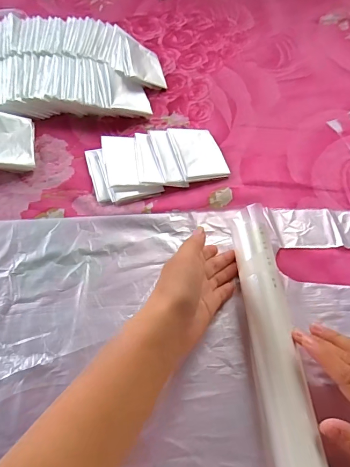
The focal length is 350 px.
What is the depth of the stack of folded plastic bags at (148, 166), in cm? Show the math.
Edge pixels: (89, 174), (217, 145)
Real size: about 17.0 cm
Size in pixels = sqrt((217 - 89)^2 + (174 - 145)^2) = 131 px
Distance = focal length * real size / size in pixels = 350 * 17.0 / 131 = 45.4 cm
